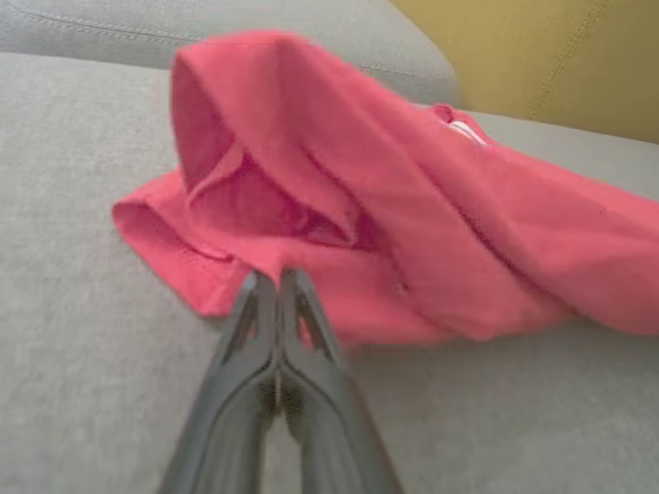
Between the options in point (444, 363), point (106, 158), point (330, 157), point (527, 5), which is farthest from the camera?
point (527, 5)

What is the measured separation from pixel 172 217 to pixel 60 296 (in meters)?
0.045

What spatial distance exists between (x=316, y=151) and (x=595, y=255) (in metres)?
0.108

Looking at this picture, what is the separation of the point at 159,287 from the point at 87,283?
0.024 m

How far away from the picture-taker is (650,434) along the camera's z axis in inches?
7.96

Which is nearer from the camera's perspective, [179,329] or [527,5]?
[179,329]

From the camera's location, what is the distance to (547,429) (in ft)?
0.612

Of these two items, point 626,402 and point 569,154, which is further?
point 569,154

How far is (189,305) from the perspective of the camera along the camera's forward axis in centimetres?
17.2

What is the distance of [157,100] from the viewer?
0.927 feet

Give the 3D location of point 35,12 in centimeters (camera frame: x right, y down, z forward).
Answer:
(-25.9, -20.8, 41.7)

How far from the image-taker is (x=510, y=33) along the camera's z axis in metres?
0.645

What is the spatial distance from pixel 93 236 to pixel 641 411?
0.729 ft

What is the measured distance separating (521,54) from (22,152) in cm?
59.7

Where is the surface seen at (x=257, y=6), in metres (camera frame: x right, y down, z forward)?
(-0.076, -0.256, 0.529)

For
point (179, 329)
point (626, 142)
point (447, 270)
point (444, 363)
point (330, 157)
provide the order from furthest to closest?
point (626, 142), point (444, 363), point (179, 329), point (447, 270), point (330, 157)

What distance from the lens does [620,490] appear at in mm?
180

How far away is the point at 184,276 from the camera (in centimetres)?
17.4

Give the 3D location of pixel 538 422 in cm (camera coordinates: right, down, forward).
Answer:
(7.3, 6.2, 18.7)

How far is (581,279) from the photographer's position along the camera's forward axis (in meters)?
0.174

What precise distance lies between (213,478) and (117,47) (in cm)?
47.0

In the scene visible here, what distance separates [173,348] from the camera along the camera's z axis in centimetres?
15.8

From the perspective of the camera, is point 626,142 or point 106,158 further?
point 626,142
